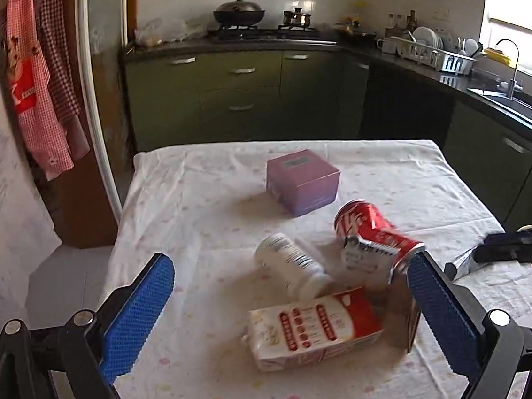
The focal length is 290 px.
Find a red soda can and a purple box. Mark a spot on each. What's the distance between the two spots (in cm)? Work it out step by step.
Red soda can: at (377, 233), depth ≈ 29.4 cm
Purple box: at (304, 181), depth ≈ 38.4 cm
Gap across the image ≈ 9.1 cm
Depth gap = 38.4 − 29.4 = 9.0 cm
Straight-line distance = √(gap across the image² + depth gap²) = √(9.1² + 9.0²) = 12.8 cm
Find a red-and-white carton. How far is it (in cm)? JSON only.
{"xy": [316, 331], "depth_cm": 22.4}
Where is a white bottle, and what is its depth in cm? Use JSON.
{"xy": [292, 265], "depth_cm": 27.4}
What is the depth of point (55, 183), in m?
0.91
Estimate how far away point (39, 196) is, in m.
0.79
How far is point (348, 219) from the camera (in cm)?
32.6
